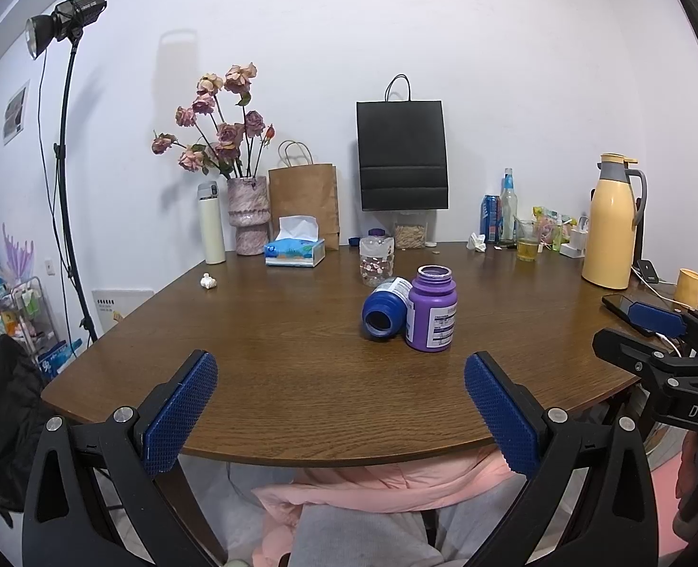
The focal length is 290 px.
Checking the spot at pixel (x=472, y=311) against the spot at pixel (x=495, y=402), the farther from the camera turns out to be the spot at pixel (x=472, y=311).
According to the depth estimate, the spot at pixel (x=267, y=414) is 9.9 inches from the camera.
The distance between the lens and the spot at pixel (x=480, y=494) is 10.1 inches.
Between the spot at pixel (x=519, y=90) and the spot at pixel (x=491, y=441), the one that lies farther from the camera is the spot at pixel (x=519, y=90).
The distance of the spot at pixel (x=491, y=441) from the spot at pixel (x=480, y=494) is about 4.9 inches.
